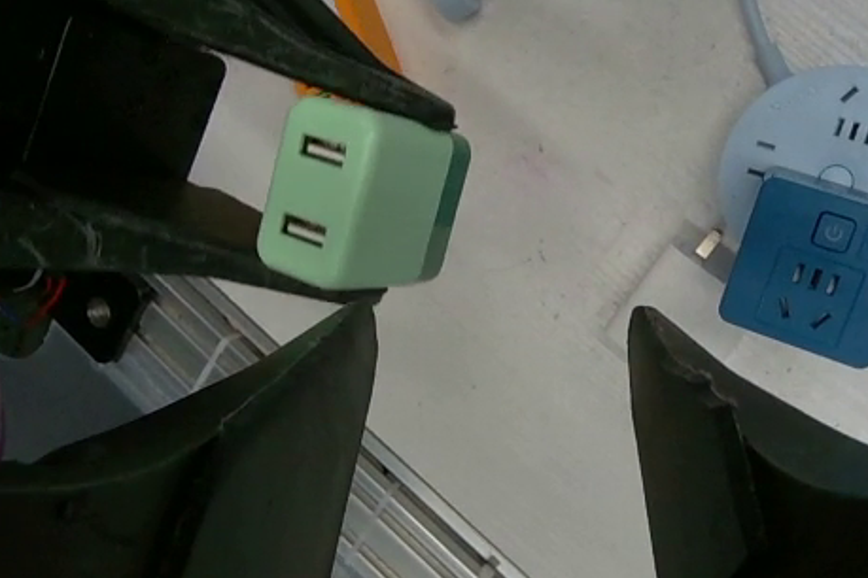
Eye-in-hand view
the square green plastic plug broader than 100 mm
1) No
2) Yes
-> 1
